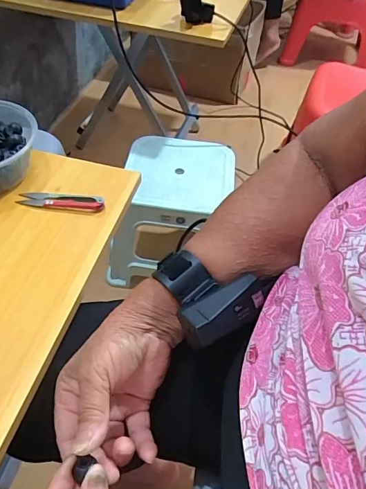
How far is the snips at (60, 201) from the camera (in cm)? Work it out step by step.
Edges: (19, 200), (104, 206)
Real size ≈ 10.0 cm
Apparent size = √((104 - 19)² + (206 - 200)²) = 85 px
Focal length ≈ 400 px
Depth = focal length · real size / apparent size = 400 · 10.0 / 85 = 47.1 cm
